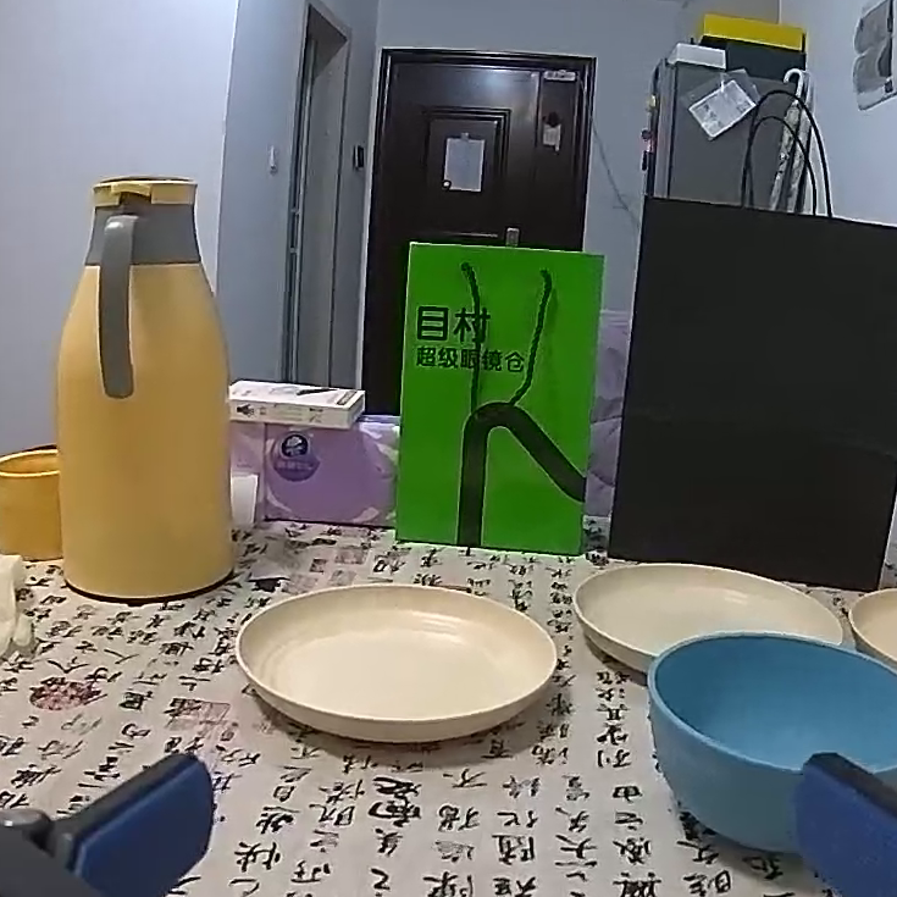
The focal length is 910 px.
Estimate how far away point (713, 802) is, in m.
0.409
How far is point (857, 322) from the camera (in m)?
0.756
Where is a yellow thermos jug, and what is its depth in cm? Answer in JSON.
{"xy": [140, 366], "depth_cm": 62.1}
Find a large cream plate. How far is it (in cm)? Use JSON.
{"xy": [391, 664], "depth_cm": 61.2}
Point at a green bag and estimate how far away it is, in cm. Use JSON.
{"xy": [499, 339], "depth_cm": 81.4}
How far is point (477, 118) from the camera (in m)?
4.938
